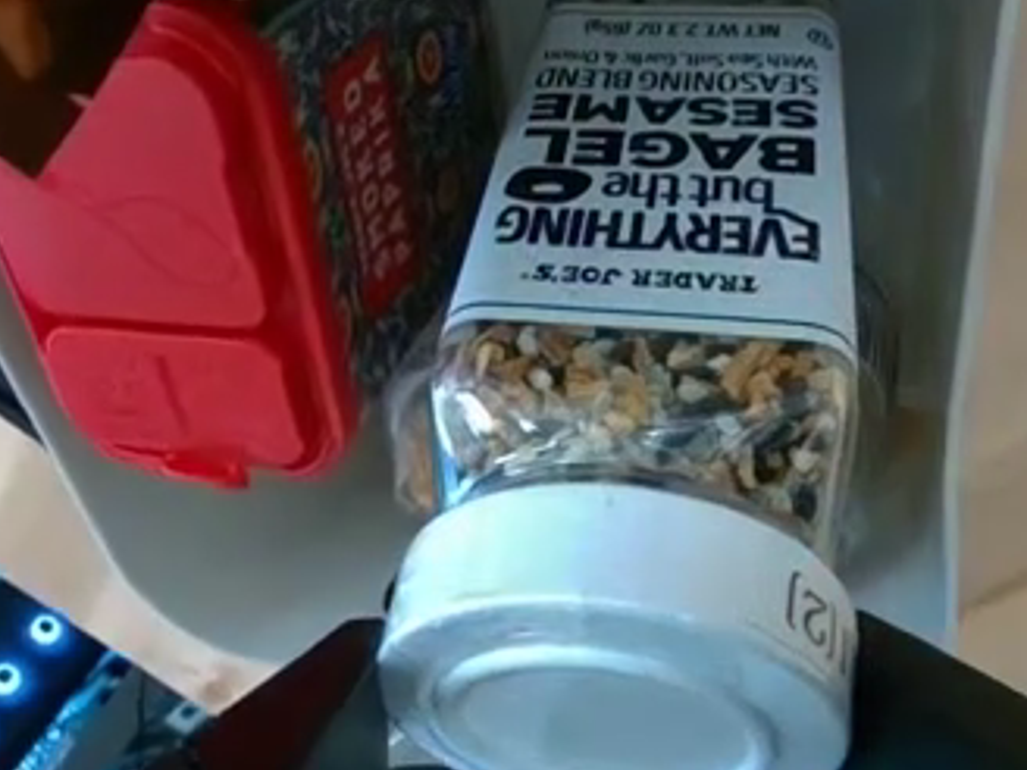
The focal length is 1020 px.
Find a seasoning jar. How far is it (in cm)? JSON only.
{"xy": [624, 621], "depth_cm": 8.4}
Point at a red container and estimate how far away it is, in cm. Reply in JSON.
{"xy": [233, 230], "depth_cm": 12.0}
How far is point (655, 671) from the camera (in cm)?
8.7
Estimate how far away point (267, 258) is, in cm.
12.3
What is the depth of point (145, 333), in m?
0.135
